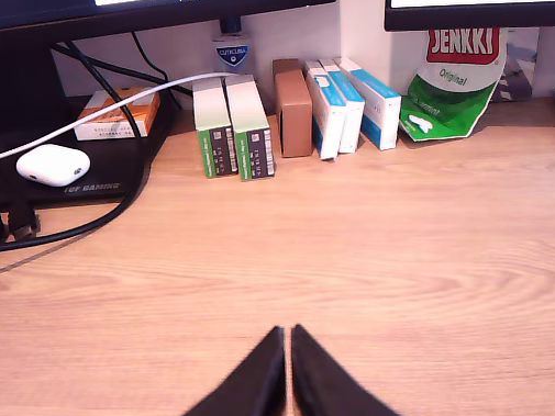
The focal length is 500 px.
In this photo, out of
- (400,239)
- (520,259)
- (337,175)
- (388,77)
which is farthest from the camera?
(388,77)

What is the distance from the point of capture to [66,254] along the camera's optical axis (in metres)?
0.38

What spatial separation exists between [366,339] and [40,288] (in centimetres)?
22.9

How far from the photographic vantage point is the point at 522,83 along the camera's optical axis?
0.57 metres

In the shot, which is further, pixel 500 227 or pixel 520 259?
pixel 500 227

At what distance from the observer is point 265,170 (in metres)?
0.46

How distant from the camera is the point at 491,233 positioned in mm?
361

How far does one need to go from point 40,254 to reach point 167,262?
0.10 meters

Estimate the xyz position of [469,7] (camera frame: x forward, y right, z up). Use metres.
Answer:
(0.429, 0.161, 0.168)

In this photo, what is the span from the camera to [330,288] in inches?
12.79

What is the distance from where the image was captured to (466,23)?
1.432 ft

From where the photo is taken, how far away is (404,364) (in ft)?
0.87

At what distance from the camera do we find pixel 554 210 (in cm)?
37.9

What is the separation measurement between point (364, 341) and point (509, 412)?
0.262 ft

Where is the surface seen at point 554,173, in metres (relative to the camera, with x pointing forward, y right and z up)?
(0.425, 0.233, 0.028)

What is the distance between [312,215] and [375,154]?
12.4cm

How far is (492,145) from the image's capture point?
48.1 centimetres

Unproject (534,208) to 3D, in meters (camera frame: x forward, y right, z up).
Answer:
(0.384, 0.197, 0.000)

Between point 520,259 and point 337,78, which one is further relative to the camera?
point 337,78

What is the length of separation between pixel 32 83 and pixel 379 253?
39.2 cm

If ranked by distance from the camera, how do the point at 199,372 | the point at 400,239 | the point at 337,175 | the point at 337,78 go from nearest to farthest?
1. the point at 199,372
2. the point at 400,239
3. the point at 337,175
4. the point at 337,78

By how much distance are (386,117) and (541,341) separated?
0.26 metres

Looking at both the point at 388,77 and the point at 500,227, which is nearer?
the point at 500,227
